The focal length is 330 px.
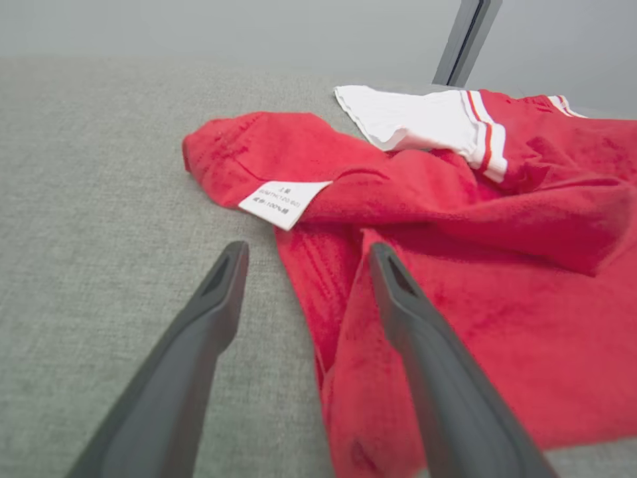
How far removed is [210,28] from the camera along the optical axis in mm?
550

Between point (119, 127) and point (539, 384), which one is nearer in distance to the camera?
point (539, 384)

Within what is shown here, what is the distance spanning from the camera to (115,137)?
7.59 inches

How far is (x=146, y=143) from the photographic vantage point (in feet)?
0.62

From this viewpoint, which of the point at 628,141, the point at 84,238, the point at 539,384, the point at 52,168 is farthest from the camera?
the point at 628,141

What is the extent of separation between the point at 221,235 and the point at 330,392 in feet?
0.27

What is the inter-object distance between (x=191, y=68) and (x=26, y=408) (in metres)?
0.28

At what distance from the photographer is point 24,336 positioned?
0.11 m

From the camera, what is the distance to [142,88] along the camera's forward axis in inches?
9.65

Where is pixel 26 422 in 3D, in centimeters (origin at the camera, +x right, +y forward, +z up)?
(-8.8, 9.5, -5.5)

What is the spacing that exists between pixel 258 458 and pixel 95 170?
161 mm

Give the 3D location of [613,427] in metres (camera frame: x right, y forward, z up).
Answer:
(0.103, 0.108, -0.066)

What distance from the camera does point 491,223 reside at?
0.446 ft

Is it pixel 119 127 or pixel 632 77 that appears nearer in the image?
pixel 119 127

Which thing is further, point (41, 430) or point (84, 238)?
point (84, 238)

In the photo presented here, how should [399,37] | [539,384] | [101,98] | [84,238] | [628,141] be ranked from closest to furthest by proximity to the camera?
[539,384]
[84,238]
[628,141]
[101,98]
[399,37]

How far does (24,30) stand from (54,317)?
2.470ft

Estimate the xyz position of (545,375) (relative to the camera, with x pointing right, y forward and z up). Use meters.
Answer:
(0.084, 0.118, -0.050)

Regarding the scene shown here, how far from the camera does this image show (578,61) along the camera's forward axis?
56.8cm

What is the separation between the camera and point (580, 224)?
13.1 centimetres

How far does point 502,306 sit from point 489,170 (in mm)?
83

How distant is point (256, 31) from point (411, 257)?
571 millimetres

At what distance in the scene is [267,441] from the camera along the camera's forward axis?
98 millimetres
